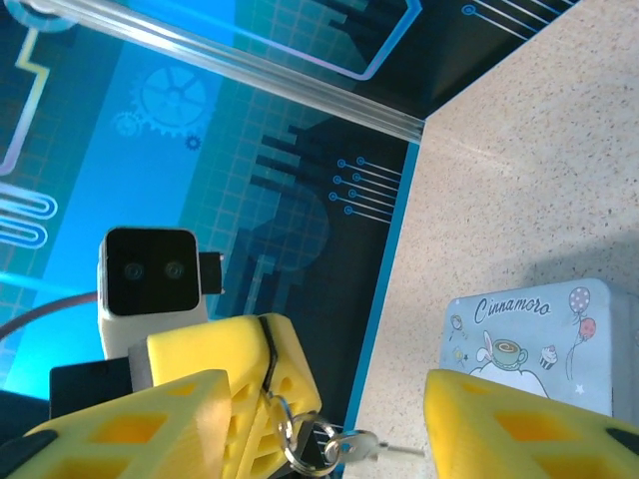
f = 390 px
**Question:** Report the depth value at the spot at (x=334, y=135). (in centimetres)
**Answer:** Around 81.9 cm.

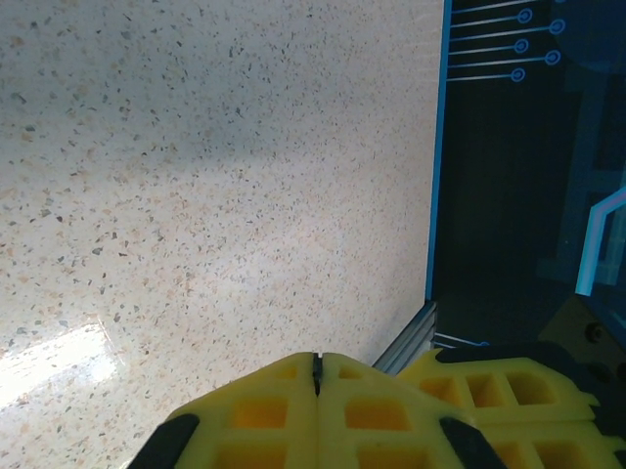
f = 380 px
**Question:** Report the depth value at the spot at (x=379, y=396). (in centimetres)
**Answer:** Around 7.0 cm.

